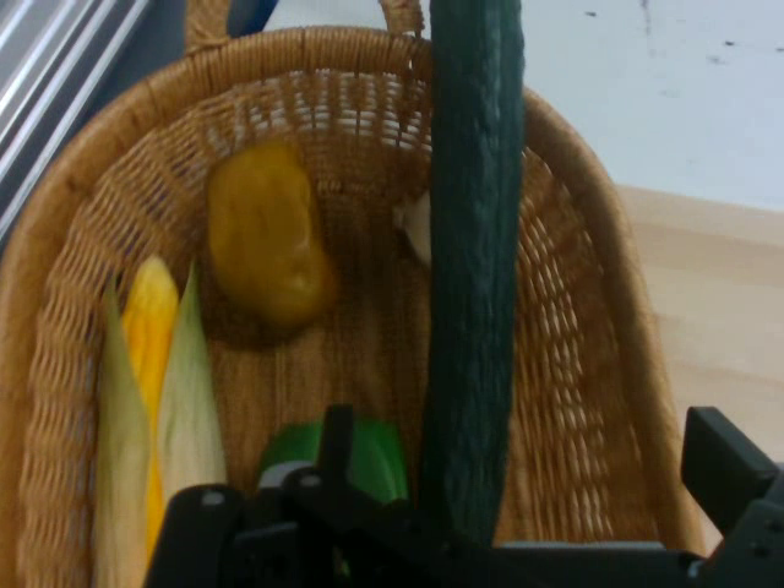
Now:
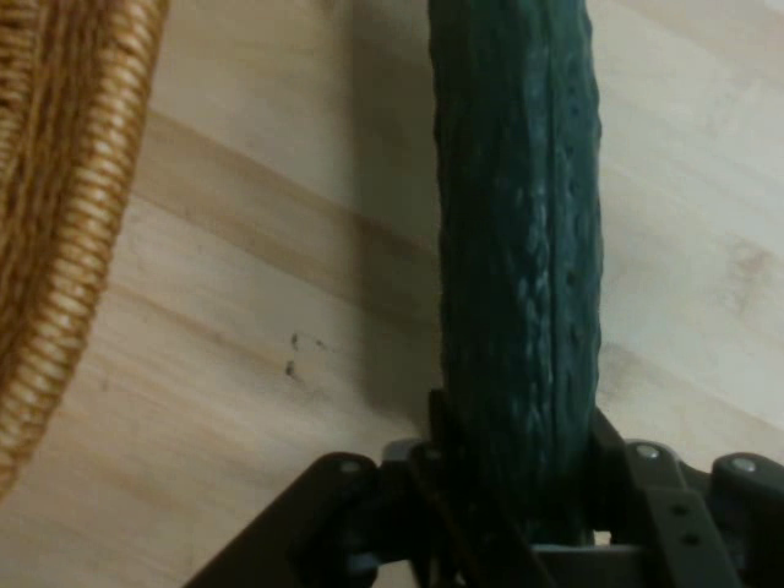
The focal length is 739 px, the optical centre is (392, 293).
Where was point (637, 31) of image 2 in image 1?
out of view
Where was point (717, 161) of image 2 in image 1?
out of view
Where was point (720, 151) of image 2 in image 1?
out of view
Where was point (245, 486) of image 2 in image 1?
out of view
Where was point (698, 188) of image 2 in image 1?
out of view
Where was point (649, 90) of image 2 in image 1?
out of view
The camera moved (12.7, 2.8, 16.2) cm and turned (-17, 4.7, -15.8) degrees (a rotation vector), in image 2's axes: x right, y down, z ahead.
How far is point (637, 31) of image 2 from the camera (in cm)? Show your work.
Same point in image 1: out of view, so can't triangulate
Depth ≈ 20.6 cm
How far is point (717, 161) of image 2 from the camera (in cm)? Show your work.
Same point in image 1: out of view, so can't triangulate
Depth ≈ 20.8 cm
